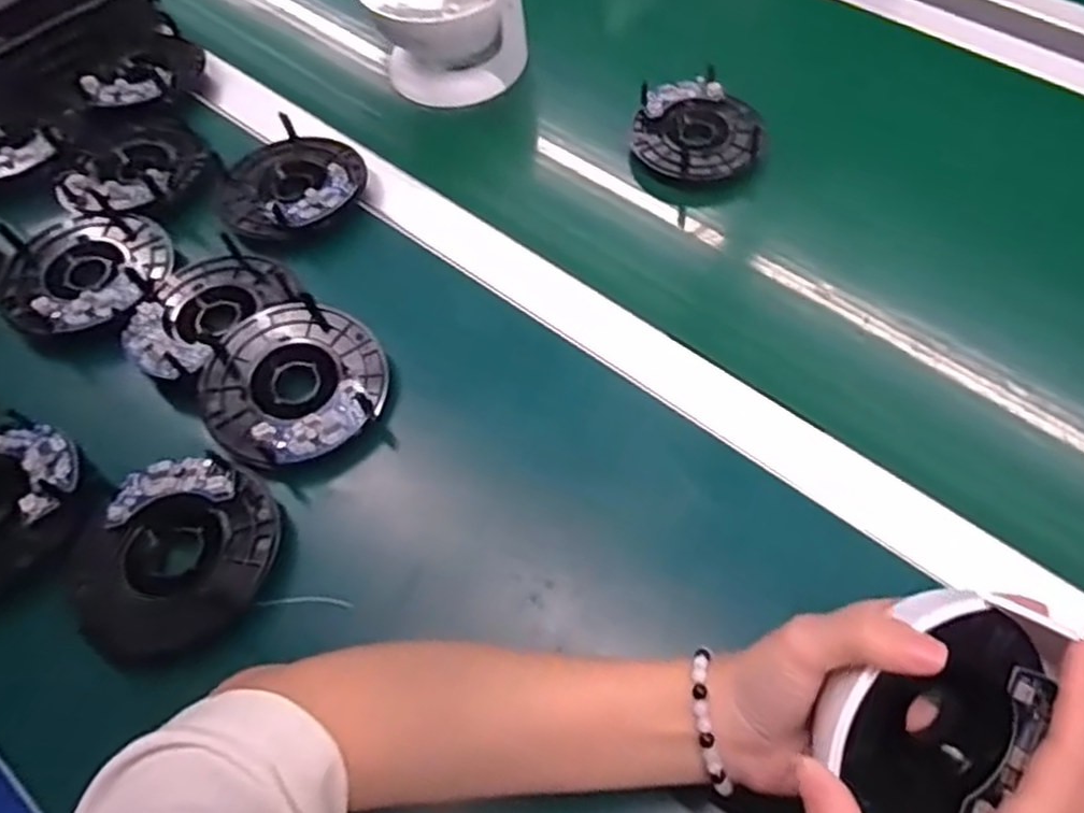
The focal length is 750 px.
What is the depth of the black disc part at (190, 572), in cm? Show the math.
Endpoints: (73, 555), (277, 555)
Actual size ≈ 10.5 cm
Size in the image = 277 - 73 = 204 px
Distance from the camera = focal length × actual size / size in the image = 750 × 10.5 / 204 = 38.6 cm
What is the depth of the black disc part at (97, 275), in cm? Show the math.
Endpoints: (1, 307), (170, 238)
Actual size ≈ 12.0 cm
Size in the image = √((170 - 1)² + (307 - 238)²) = 183 px
Distance from the camera = focal length × actual size / size in the image = 750 × 12.0 / 183 = 49.2 cm
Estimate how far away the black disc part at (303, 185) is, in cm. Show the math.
Endpoints: (333, 139), (241, 238)
Actual size ≈ 9.7 cm
Size in the image = √((333 - 241)² + (238 - 139)²) = 135 px
Distance from the camera = focal length × actual size / size in the image = 750 × 9.7 / 135 = 53.9 cm
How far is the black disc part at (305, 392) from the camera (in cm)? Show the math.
Endpoints: (197, 382), (389, 381)
Actual size ≈ 11.5 cm
Size in the image = √((389 - 197)² + (382 - 381)²) = 192 px
Distance from the camera = focal length × actual size / size in the image = 750 × 11.5 / 192 = 44.9 cm
